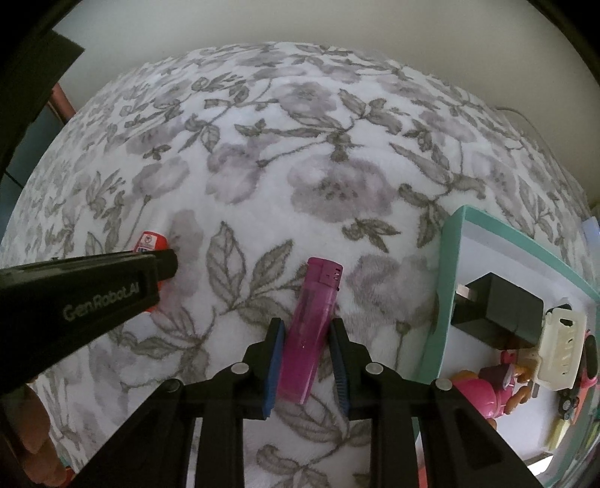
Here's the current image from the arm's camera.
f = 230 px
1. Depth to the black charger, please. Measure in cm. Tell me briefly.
Looks like 8.6 cm.
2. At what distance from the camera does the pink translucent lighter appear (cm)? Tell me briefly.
About 11.3 cm.
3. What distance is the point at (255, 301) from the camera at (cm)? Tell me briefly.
Looks like 13.1 cm.
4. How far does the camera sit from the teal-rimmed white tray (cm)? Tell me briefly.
That's 11.4 cm.
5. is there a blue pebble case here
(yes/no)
no
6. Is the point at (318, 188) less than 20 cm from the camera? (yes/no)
yes
